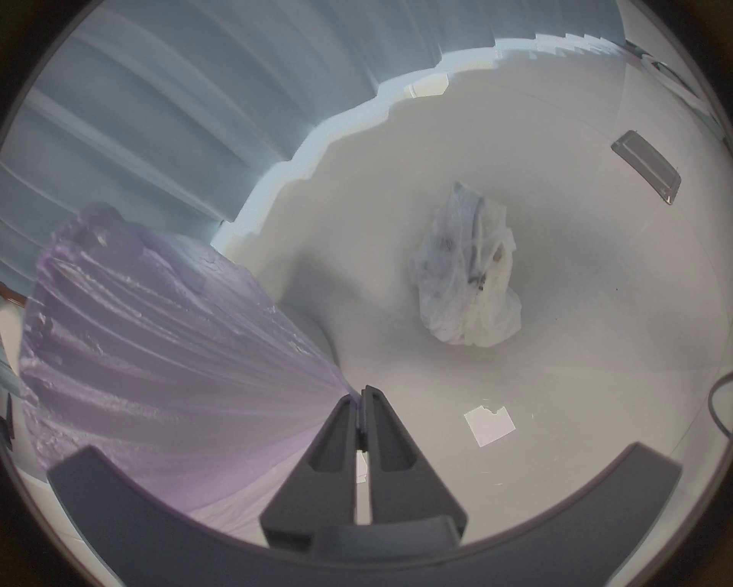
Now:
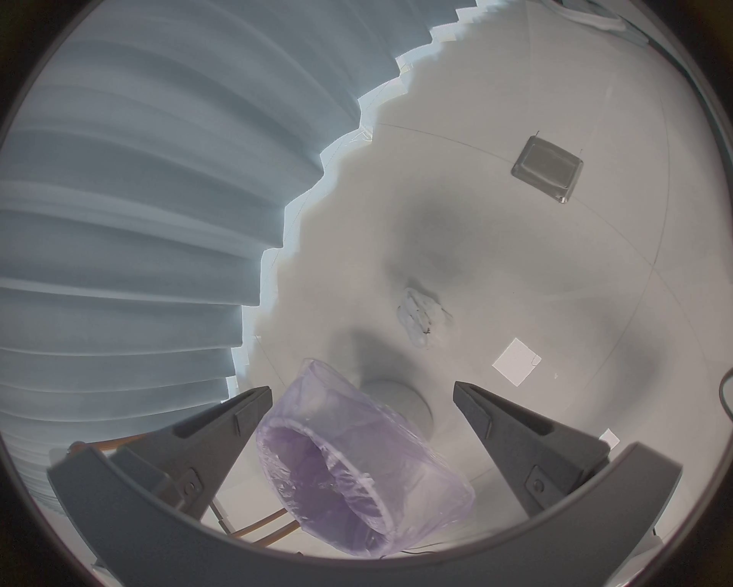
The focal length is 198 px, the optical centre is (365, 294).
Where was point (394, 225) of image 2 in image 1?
[449, 145]
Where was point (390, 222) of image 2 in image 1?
[444, 142]
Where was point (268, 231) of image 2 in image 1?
[281, 130]
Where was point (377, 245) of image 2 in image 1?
[415, 163]
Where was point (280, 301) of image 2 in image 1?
[257, 222]
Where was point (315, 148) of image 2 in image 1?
[377, 68]
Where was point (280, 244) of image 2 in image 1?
[289, 154]
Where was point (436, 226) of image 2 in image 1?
[514, 157]
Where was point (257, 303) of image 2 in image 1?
[232, 217]
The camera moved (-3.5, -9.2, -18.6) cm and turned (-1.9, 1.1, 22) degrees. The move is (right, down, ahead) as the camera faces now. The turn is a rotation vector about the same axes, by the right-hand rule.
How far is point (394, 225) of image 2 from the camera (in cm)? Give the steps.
Same point in image 1: (449, 145)
Lens distortion: too large to triangulate
Depth by eye ~ 39.5 cm
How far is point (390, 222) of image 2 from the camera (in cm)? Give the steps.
Same point in image 1: (444, 142)
Lens distortion: too large to triangulate
Depth by eye ~ 40.0 cm
